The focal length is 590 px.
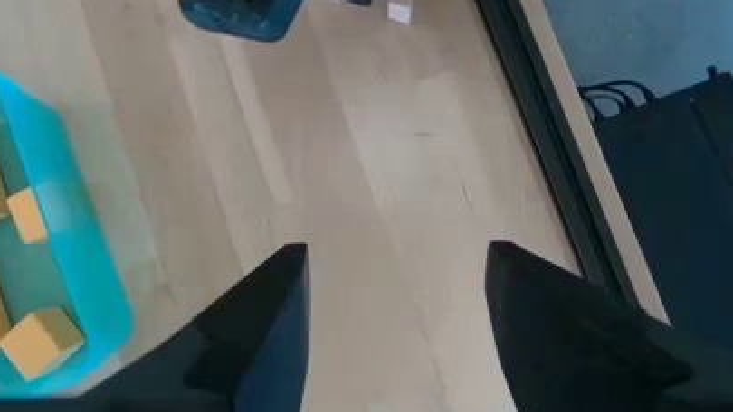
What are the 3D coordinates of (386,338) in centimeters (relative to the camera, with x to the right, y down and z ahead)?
(1.1, 8.0, 36.1)

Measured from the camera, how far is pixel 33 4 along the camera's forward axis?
1.246 feet

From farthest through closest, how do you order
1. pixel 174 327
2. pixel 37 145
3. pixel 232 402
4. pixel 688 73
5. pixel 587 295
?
pixel 688 73 → pixel 174 327 → pixel 37 145 → pixel 587 295 → pixel 232 402

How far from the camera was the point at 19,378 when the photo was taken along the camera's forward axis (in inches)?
14.69

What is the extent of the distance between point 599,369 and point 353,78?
0.32 meters

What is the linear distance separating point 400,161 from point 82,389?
0.816 feet

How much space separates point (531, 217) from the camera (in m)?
0.36

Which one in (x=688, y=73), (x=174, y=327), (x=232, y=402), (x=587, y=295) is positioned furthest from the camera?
(x=688, y=73)

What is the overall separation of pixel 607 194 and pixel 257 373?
0.32 metres

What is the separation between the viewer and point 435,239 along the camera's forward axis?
361 millimetres

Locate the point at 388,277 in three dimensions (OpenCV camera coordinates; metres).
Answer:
(0.013, 0.043, 0.362)

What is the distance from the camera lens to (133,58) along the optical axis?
0.38 m

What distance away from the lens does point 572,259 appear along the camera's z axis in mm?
355

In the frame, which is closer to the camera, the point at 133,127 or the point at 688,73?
the point at 133,127

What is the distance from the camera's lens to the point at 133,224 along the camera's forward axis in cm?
37.3

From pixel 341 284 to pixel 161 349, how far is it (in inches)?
11.69

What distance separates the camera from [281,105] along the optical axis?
14.53 inches

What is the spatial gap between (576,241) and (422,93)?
0.415 feet

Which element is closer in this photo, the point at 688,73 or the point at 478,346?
the point at 478,346

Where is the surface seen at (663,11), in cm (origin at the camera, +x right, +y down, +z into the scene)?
(56.2, -37.0, 112.1)

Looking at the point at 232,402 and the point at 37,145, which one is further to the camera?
the point at 37,145

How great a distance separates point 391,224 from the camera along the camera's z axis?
0.36 meters
